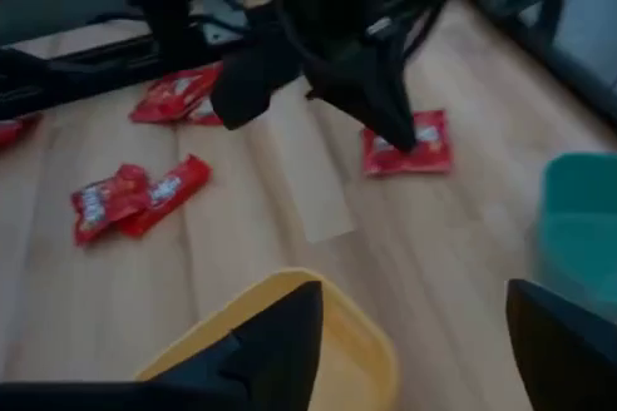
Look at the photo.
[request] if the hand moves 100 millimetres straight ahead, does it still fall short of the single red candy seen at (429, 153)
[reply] yep
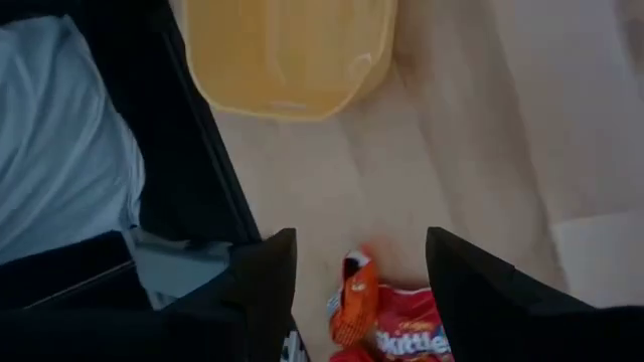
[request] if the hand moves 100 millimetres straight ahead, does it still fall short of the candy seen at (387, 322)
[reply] nope
